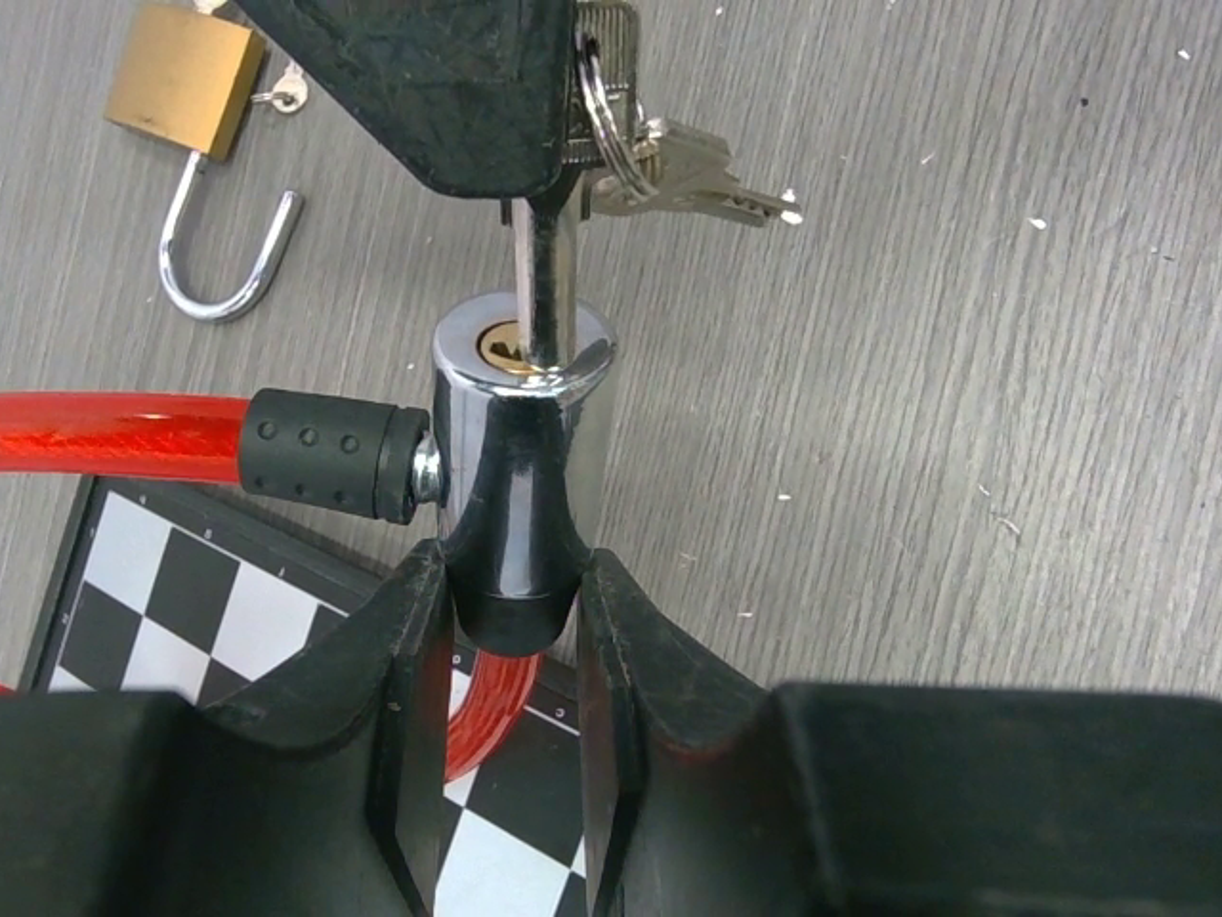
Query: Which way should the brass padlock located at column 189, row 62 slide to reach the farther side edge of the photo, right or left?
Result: right
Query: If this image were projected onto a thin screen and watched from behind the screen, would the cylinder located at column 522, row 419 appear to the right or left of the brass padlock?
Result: left
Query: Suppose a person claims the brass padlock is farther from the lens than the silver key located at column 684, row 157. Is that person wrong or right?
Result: right
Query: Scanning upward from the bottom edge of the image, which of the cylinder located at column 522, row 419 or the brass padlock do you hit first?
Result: the cylinder
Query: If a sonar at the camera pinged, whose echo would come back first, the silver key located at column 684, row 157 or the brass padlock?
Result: the silver key
